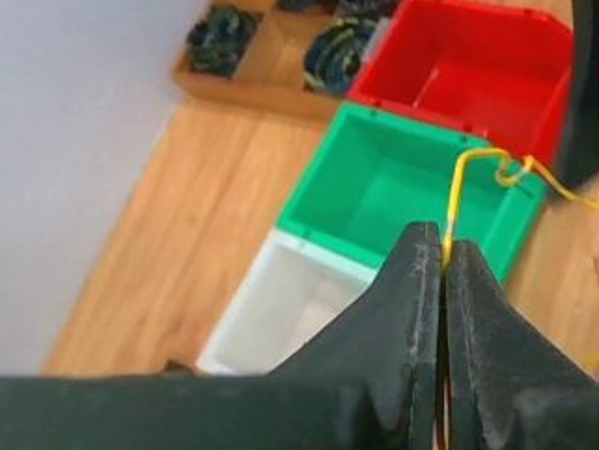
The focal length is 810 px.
Compare point (x=486, y=15) with point (x=329, y=28): which one is closer to the camera? Return JSON. Answer: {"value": "point (x=486, y=15)"}
Give me the range from the camera to point (x=245, y=223). Measure in inches. Return JSON. Answer: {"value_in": 31.0}
Point (x=454, y=310) or point (x=224, y=107): which one is farther away from the camera? Return JSON. Answer: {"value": "point (x=224, y=107)"}
Guess how far point (x=592, y=335) is from the lens. Measure in inches. Return JSON. Answer: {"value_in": 22.5}
